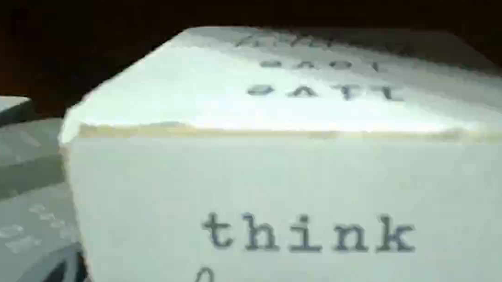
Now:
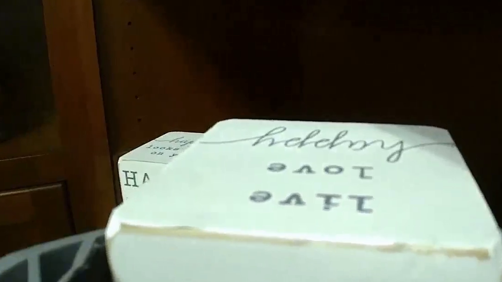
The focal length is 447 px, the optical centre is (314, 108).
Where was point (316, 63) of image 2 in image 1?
[124, 39]
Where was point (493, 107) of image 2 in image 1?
hidden
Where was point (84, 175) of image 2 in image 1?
out of view
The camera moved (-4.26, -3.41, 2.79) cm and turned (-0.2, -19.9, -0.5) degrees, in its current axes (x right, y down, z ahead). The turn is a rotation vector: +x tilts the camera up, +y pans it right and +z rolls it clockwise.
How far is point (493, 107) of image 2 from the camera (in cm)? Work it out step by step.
Same point in image 1: hidden, so can't triangulate
Depth ≈ 34.6 cm
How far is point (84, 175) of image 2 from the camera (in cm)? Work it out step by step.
Same point in image 1: out of view, so can't triangulate
Depth ≈ 57.0 cm
